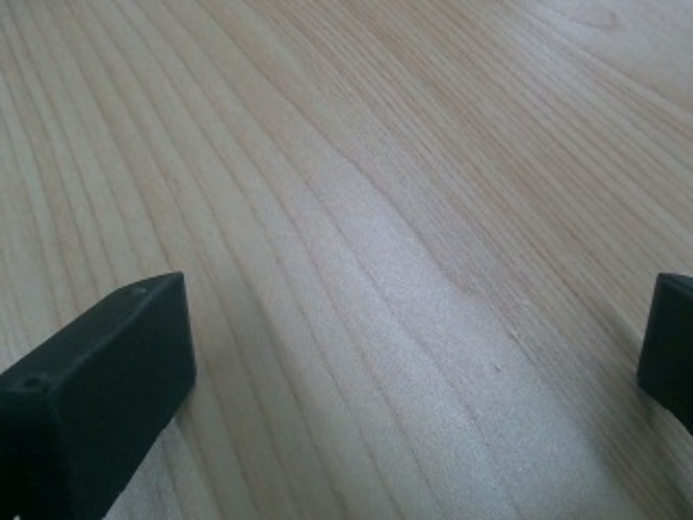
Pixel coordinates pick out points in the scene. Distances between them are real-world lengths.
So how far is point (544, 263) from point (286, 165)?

6.7 centimeters

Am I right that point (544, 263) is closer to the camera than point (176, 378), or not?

no

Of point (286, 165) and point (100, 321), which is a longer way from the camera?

point (286, 165)

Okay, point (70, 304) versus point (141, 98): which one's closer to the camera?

point (70, 304)

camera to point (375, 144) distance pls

12.3 centimeters

